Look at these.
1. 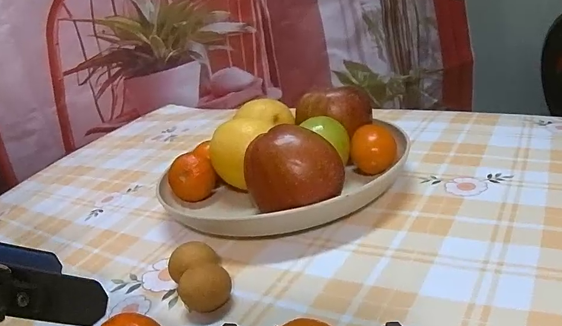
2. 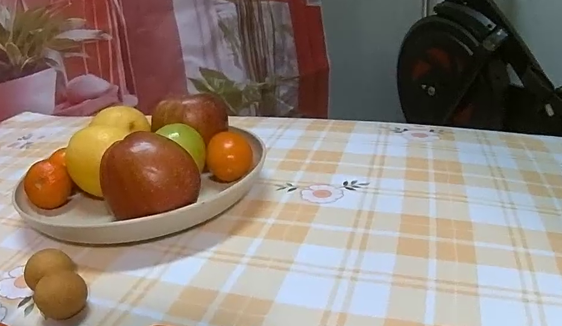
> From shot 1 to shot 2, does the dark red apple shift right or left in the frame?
Left.
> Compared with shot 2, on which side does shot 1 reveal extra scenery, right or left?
Left.
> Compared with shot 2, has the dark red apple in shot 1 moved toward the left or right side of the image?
Right.
